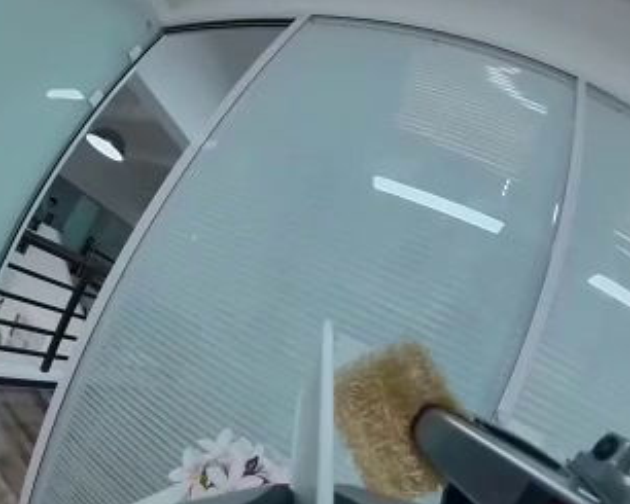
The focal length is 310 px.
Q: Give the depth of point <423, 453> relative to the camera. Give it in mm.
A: 136
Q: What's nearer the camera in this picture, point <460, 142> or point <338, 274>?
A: point <338, 274>
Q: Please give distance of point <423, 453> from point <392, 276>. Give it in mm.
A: 616
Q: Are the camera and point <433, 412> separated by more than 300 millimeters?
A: no
